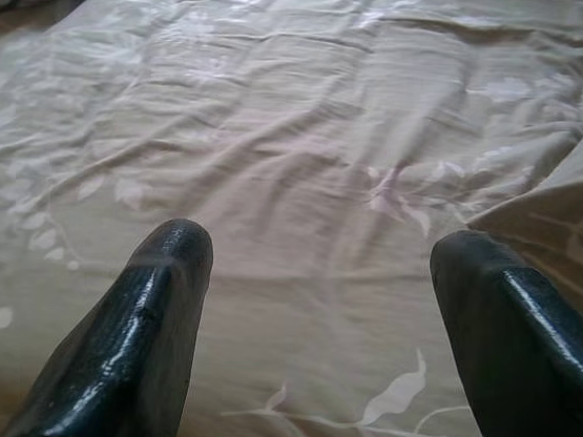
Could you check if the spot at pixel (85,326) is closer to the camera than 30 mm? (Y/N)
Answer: N
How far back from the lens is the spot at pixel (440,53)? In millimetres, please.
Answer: Estimated at 570 mm.
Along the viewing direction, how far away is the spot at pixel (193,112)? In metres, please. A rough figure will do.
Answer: The depth is 0.48 m.
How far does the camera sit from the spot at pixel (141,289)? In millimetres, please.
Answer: It's about 67 mm away.
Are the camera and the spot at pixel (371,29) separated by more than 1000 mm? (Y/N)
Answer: N
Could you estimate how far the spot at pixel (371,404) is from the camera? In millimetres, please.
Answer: That's 290 mm.
